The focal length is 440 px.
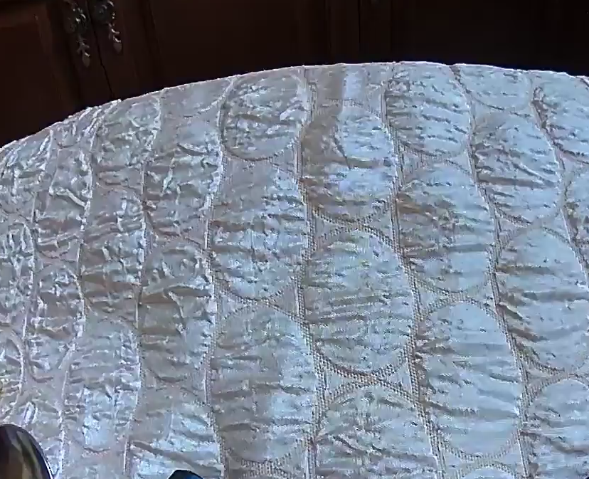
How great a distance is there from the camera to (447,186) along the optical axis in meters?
0.13

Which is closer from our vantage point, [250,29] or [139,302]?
[139,302]

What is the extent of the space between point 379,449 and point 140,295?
8.9 cm

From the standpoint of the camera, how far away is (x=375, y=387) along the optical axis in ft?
0.34

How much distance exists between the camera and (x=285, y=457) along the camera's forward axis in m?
0.10

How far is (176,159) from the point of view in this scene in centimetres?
15.2

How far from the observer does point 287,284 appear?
127 mm

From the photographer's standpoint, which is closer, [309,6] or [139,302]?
[139,302]

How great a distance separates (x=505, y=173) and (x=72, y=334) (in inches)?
5.96

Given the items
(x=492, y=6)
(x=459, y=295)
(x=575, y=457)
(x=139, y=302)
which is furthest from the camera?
(x=492, y=6)

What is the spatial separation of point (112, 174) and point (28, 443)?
96 mm

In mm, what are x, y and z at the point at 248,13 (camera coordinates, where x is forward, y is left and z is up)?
(600, 83, 344)

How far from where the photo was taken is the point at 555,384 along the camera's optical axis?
93mm

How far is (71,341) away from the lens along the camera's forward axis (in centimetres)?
13.4

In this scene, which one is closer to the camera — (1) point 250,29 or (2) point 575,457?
(2) point 575,457

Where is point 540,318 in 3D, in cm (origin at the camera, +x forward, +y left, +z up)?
(10.5, -6.6, -1.9)

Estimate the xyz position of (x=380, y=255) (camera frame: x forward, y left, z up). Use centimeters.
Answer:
(12.5, -2.4, -0.4)

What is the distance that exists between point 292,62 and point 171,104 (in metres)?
0.55

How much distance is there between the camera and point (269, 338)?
118 millimetres

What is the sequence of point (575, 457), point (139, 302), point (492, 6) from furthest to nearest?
point (492, 6) > point (139, 302) > point (575, 457)

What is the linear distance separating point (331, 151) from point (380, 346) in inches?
2.59

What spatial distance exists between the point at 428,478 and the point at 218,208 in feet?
0.33

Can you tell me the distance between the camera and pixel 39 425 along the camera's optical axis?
0.12 meters
